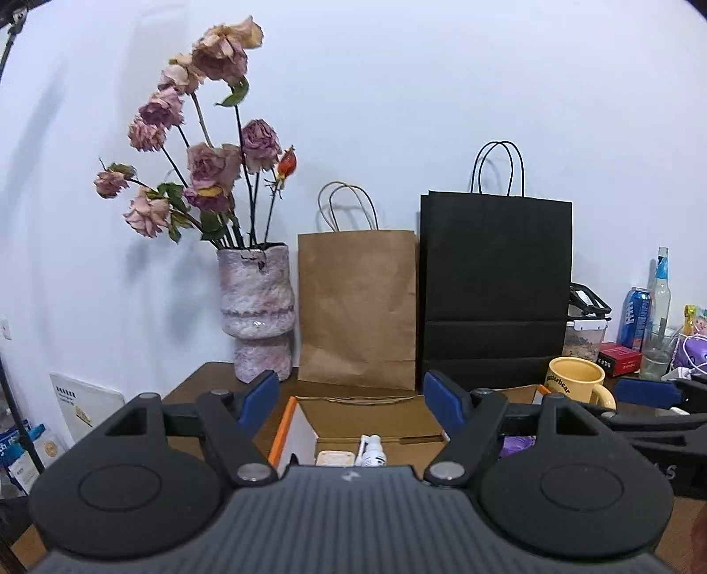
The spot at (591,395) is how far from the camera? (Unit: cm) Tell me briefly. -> About 35.6 cm from the camera.
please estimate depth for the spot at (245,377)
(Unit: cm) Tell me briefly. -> Close to 55.1 cm.
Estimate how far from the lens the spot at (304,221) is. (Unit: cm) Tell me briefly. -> Roughly 59.4 cm from the viewpoint.
